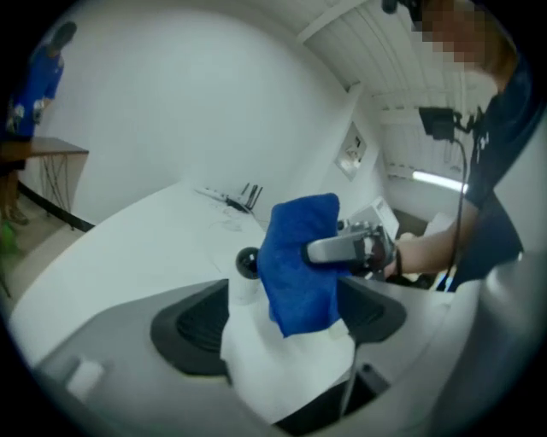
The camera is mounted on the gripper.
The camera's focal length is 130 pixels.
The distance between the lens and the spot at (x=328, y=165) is 46 inches.
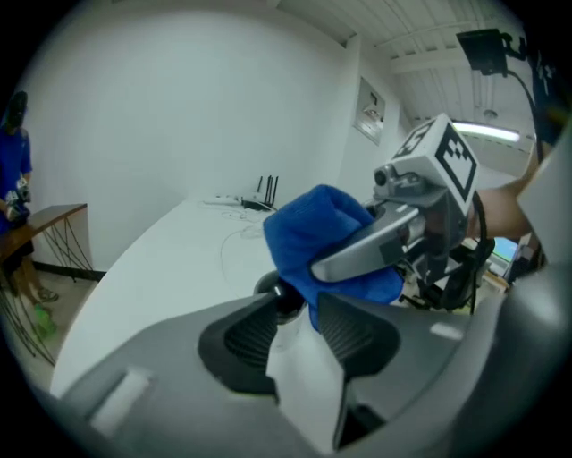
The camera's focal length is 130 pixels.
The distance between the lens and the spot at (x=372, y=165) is 46 inches.
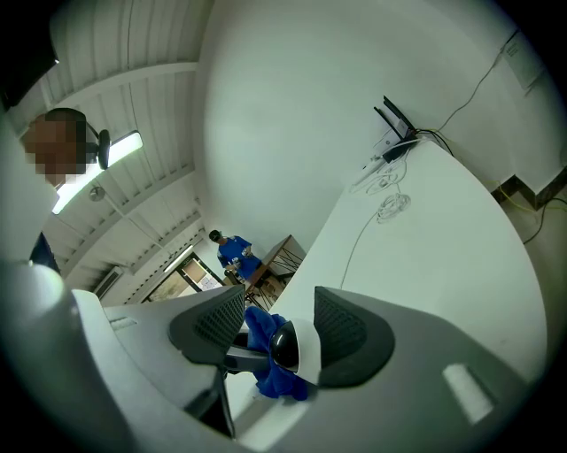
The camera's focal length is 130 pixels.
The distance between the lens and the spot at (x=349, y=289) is 9 inches.
